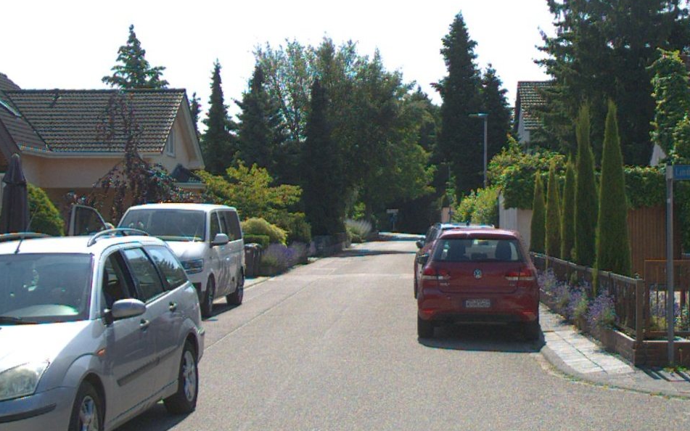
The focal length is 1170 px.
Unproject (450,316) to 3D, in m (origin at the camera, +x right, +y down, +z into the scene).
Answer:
(1.45, 1.33, 16.10)

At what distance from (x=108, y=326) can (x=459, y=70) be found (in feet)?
199

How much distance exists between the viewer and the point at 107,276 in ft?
30.4

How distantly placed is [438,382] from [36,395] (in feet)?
17.5

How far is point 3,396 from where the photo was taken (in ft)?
23.7

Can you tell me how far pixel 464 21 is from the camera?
67904 mm

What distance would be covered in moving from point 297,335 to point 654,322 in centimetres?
551

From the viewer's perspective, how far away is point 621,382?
1184 cm

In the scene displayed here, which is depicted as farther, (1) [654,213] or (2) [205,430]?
(1) [654,213]

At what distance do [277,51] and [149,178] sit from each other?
3198cm

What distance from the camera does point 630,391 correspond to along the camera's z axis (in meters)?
11.2

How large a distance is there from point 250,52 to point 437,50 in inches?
426

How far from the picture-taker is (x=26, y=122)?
4520cm

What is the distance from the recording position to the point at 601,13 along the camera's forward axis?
51.3 metres

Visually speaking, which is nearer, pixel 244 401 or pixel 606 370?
pixel 244 401

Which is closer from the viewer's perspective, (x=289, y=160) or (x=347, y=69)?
(x=289, y=160)

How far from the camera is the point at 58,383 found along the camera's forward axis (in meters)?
7.53

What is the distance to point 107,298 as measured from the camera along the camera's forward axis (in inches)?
369

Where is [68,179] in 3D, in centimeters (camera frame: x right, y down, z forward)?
(-1012, -125, 4381)

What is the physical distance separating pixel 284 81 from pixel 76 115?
21415 mm

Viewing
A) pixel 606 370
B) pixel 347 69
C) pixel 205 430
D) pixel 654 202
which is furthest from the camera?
pixel 347 69

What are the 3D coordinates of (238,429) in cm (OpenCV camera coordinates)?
(-82, 158, 911)

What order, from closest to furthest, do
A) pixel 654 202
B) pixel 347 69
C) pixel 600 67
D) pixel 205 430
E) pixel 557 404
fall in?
1. pixel 205 430
2. pixel 557 404
3. pixel 654 202
4. pixel 600 67
5. pixel 347 69
